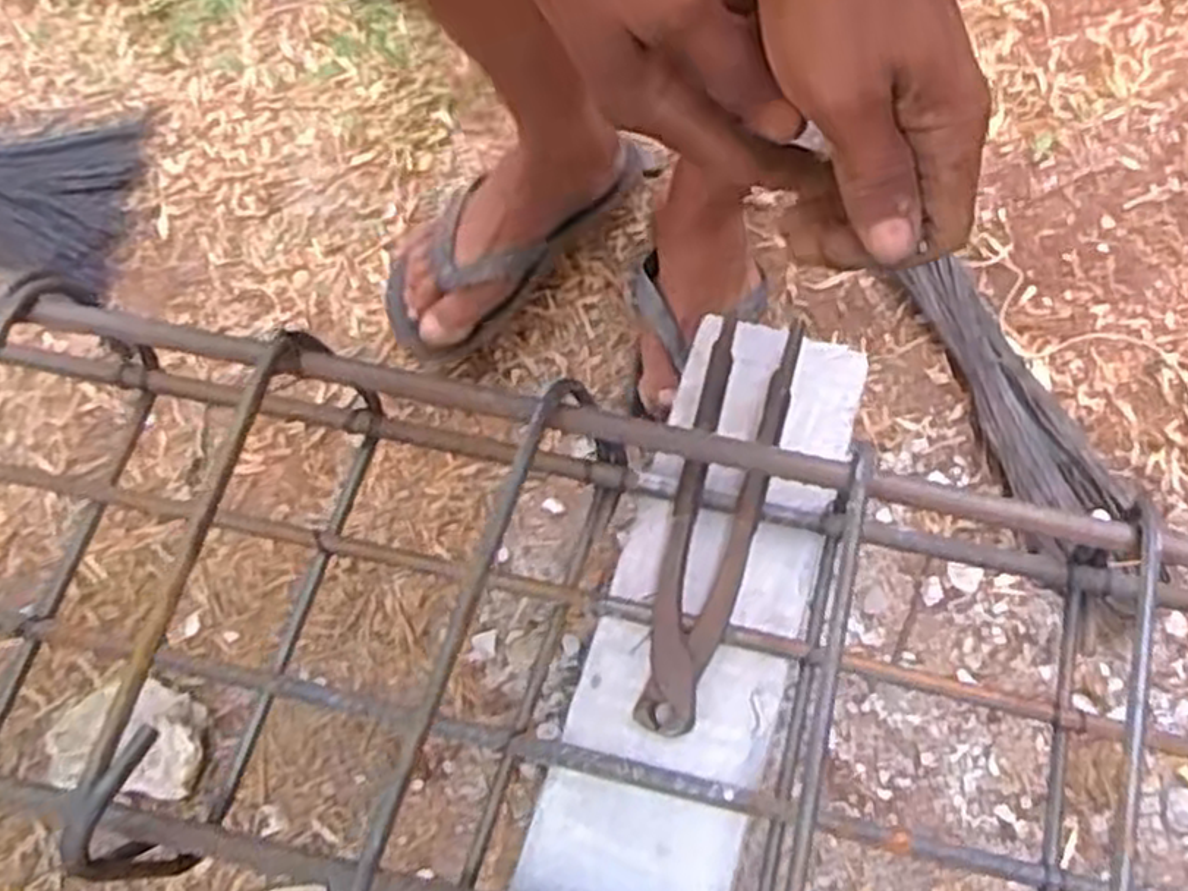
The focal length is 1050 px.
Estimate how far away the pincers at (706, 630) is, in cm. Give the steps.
Edges: (791, 327), (684, 735)
Physical size: about 21.4 cm
Apparent size = sqrt((791 - 684)^2 + (735 - 327)^2) = 422 px
Depth = focal length * physical size / apparent size = 1050 * 21.4 / 422 = 53.2 cm
